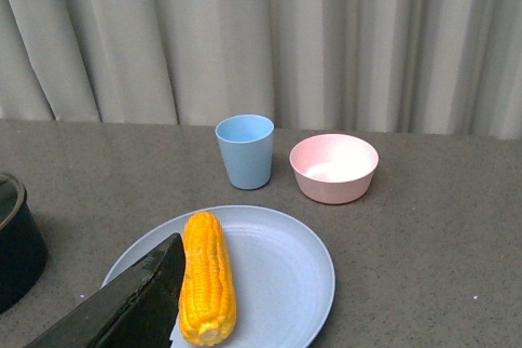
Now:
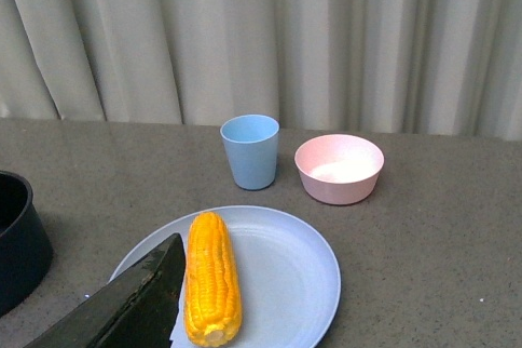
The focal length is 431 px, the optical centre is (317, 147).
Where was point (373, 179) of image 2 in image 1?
[368, 179]
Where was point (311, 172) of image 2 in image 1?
[305, 171]
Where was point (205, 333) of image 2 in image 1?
[200, 332]
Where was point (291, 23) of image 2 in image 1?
[286, 23]
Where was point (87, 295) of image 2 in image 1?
[83, 295]
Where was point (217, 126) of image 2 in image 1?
[212, 127]
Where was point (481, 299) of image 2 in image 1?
[475, 297]
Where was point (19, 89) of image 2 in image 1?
[14, 90]
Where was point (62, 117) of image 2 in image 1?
[56, 118]
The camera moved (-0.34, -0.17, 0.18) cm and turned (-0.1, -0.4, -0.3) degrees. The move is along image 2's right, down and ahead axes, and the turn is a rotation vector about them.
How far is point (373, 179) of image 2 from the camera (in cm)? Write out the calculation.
Same point in image 1: (368, 179)
Lens distortion: small
Corrected for the turn = (368, 179) rotated by (0.1, 0.4, 0.3) degrees = (371, 179)
Parallax in x = 371 − 373 = -2 px, too small to triangulate
Depth ≈ 55.7 cm
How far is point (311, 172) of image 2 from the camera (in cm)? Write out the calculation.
Same point in image 1: (305, 171)
Lens distortion: small
Corrected for the turn = (305, 171) rotated by (0.1, 0.4, 0.3) degrees = (308, 170)
Parallax in x = 308 − 311 = -3 px, too small to triangulate
Depth ≈ 61.7 cm
